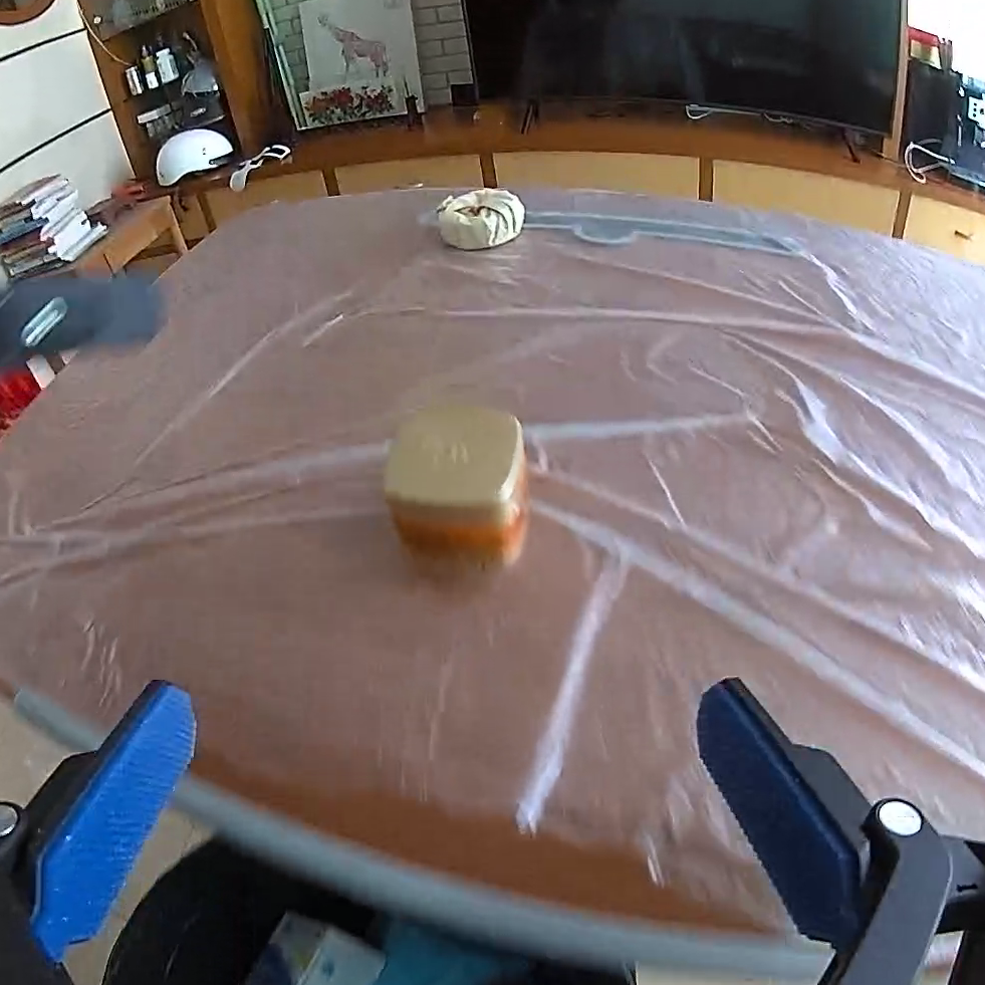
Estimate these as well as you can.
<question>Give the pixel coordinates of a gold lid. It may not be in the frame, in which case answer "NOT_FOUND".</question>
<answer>[455, 487]</answer>
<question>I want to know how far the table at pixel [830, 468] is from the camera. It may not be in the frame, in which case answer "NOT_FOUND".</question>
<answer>approximately 21.8 centimeters</answer>
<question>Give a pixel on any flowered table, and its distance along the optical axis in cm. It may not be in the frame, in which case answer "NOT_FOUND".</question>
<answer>NOT_FOUND</answer>
